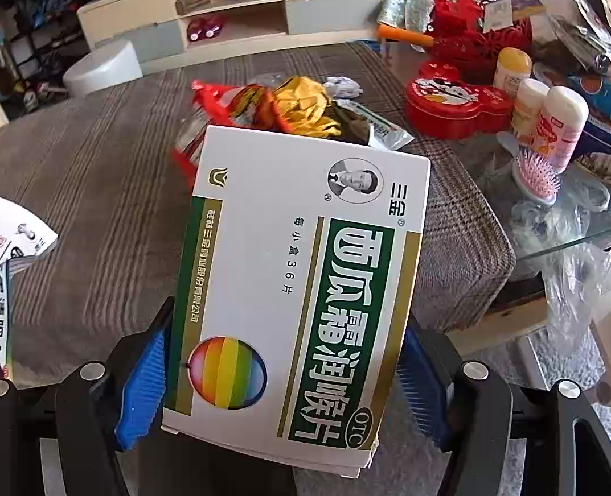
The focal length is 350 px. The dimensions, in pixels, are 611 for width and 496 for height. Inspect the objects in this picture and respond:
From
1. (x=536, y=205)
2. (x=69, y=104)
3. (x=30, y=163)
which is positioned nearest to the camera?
(x=536, y=205)

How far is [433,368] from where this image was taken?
79 millimetres

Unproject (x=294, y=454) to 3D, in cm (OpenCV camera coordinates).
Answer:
(-0.2, 6.1, 9.1)

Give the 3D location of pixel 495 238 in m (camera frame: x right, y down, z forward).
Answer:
(0.184, -0.005, 0.305)

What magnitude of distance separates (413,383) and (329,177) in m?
0.061

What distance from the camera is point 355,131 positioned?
15.79 inches

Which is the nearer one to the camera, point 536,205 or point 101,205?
point 536,205

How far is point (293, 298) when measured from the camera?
92mm

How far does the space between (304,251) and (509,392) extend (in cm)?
6.4

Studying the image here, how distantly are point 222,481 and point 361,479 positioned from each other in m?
0.233

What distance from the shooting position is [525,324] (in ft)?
1.951

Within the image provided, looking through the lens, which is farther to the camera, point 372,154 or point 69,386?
point 372,154

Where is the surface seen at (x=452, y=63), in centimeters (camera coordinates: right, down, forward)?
(22.8, -27.2, 44.4)

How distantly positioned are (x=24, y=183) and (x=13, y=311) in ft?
0.834

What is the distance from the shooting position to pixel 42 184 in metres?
0.410

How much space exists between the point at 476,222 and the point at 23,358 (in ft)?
1.852

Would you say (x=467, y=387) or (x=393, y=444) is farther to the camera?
(x=393, y=444)

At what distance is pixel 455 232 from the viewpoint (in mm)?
317

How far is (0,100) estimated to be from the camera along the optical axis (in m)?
1.582

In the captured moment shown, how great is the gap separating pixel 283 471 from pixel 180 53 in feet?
5.576

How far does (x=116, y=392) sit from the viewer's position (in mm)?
70

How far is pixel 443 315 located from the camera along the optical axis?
1.121 ft

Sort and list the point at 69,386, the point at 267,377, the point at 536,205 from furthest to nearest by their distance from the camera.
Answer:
1. the point at 536,205
2. the point at 267,377
3. the point at 69,386
